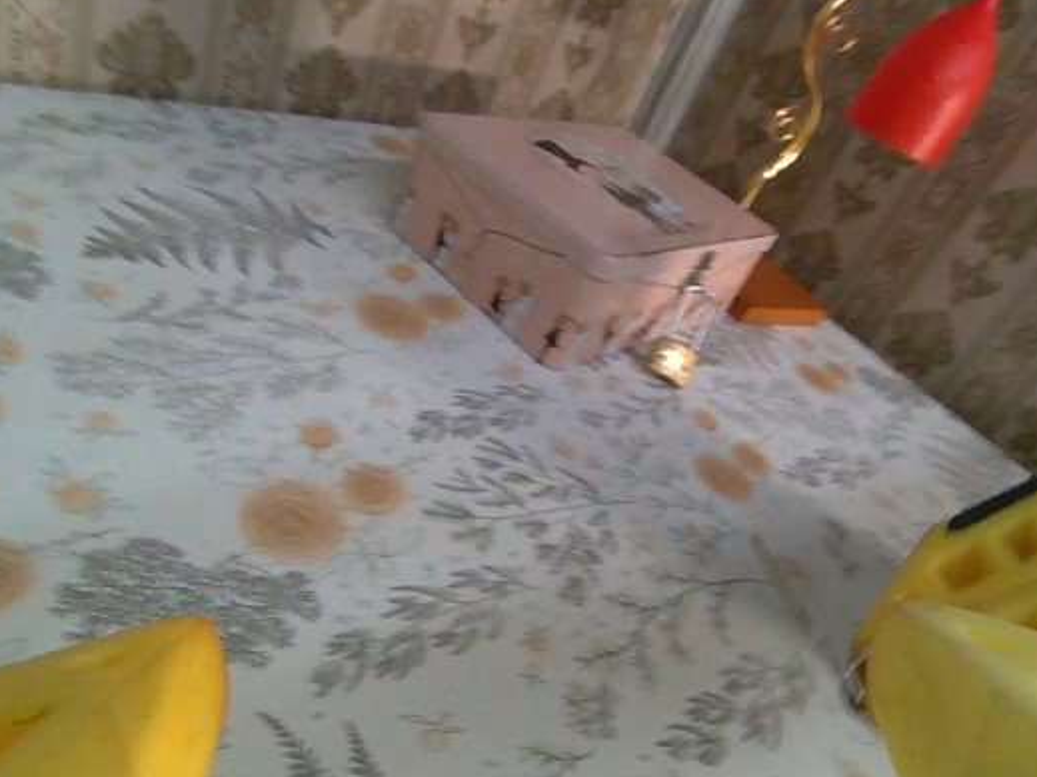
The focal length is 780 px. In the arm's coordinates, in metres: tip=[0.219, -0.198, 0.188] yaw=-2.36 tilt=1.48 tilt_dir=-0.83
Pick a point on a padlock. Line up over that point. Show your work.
Padlock: pixel (676, 348)
Going straight down, the gripper lands: below the picture
Offset right in the picture ≈ 0.160 m
Offset up in the picture ≈ 0.391 m
Picture right, in the arm's axes = (cos(yaw), sin(yaw)) = (cos(-2.36), sin(-2.36)) = (-0.710, -0.704)
Picture up, in the arm's axes = (-sin(yaw), cos(yaw)) = (0.704, -0.710)
Move = offset right * picture right + offset up * picture up = 0.160 * (-0.710, -0.704) + 0.391 * (0.704, -0.710) = (0.162, -0.390) m
New position = tip + move = (0.219, -0.198) + (0.162, -0.390) = (0.381, -0.588) m
Length of the move = sqrt(0.162^2 + (-0.390)^2) = 0.422 m
Lined up before the move (within 0.02 m)? 0.422 >= 0.02, so no
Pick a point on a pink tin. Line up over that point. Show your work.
Pink tin: pixel (564, 244)
Going straight down, the gripper lands: below the picture
Offset right in the picture ≈ 0.054 m
Offset up in the picture ≈ 0.361 m
Picture right, in the arm's axes = (cos(yaw), sin(yaw)) = (cos(-2.36), sin(-2.36)) = (-0.710, -0.704)
Picture up, in the arm's axes = (-sin(yaw), cos(yaw)) = (0.704, -0.710)
Move = offset right * picture right + offset up * picture up = 0.054 * (-0.710, -0.704) + 0.361 * (0.704, -0.710) = (0.216, -0.294) m
New position = tip + move = (0.219, -0.198) + (0.216, -0.294) = (0.435, -0.492) m
Length of the move = sqrt(0.216^2 + (-0.294)^2) = 0.365 m
Lined up before the move (within 0.02 m)? 0.365 >= 0.02, so no
